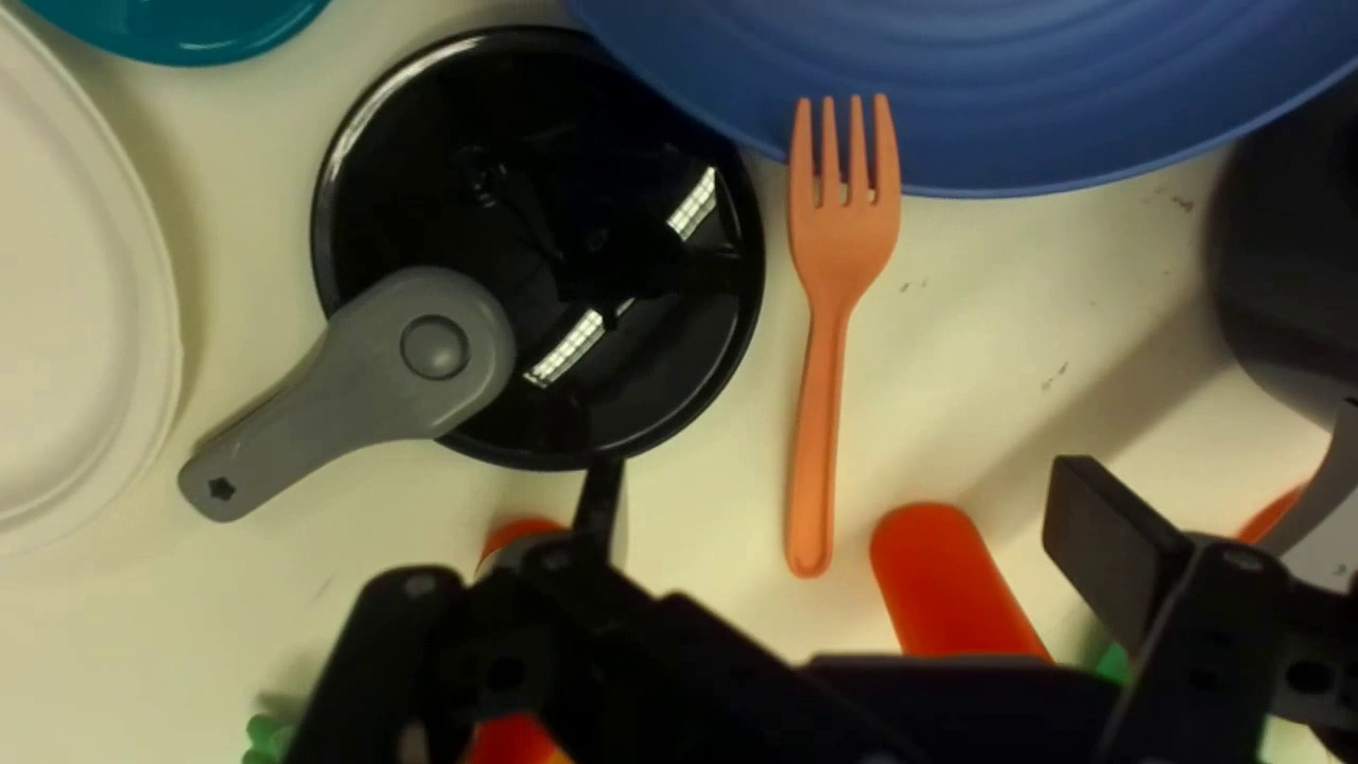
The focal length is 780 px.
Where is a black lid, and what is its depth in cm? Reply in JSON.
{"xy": [521, 173], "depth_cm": 20.0}
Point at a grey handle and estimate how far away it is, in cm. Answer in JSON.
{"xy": [412, 362], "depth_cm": 20.4}
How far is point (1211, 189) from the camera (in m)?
0.21
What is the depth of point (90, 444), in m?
0.23
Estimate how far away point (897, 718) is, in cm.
8.6
